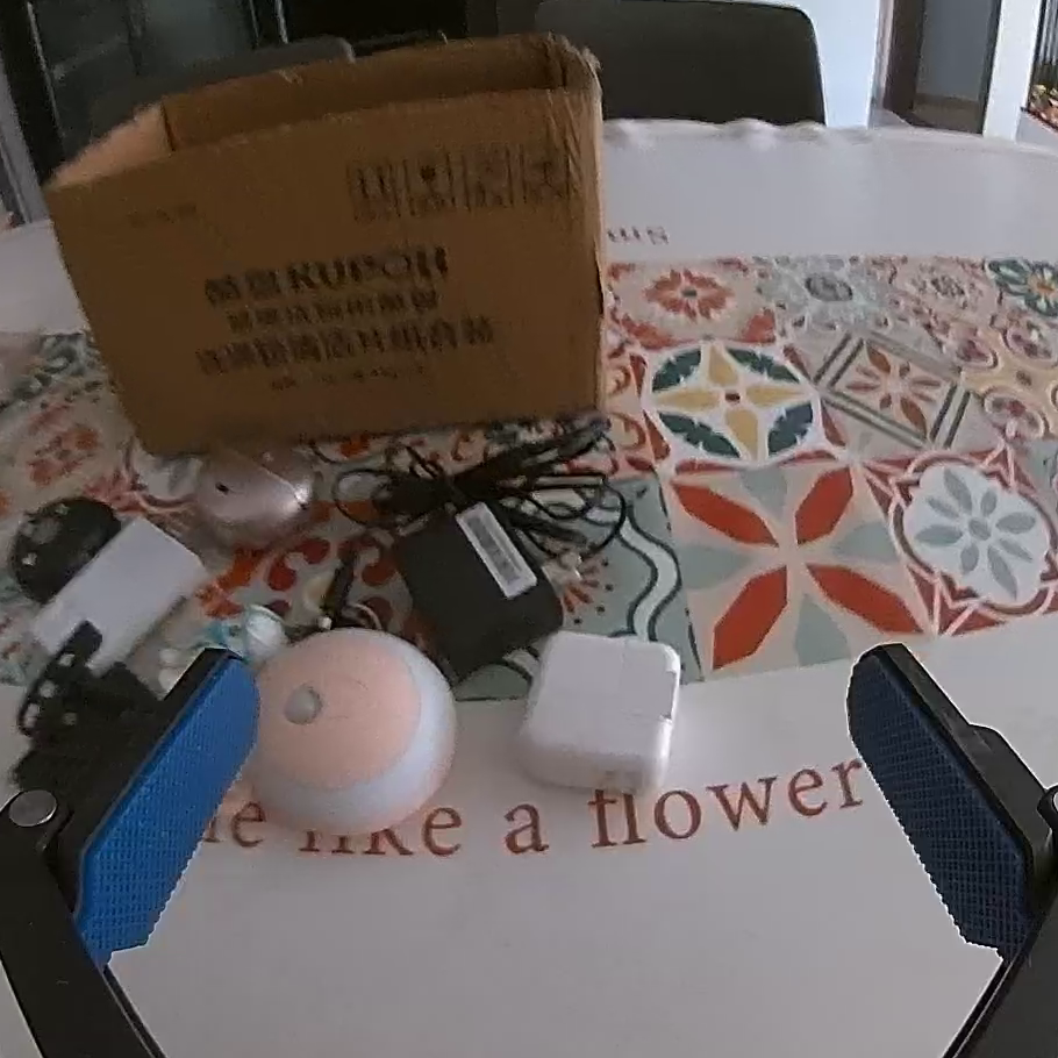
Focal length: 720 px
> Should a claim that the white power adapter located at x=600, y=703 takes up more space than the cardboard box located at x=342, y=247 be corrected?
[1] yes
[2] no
1
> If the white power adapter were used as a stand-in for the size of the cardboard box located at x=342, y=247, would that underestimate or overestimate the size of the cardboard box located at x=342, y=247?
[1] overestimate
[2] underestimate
2
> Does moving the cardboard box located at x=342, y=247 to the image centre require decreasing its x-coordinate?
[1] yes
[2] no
2
